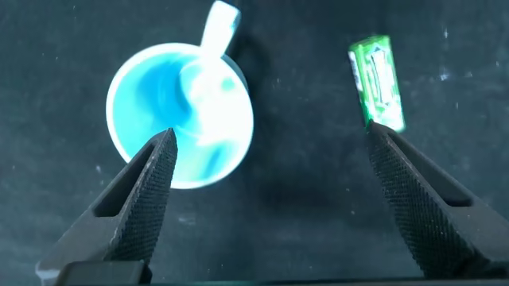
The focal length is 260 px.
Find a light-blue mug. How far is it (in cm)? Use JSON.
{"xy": [179, 86], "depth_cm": 22.4}
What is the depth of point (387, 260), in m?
0.297
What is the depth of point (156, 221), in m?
0.095
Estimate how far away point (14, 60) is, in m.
0.214
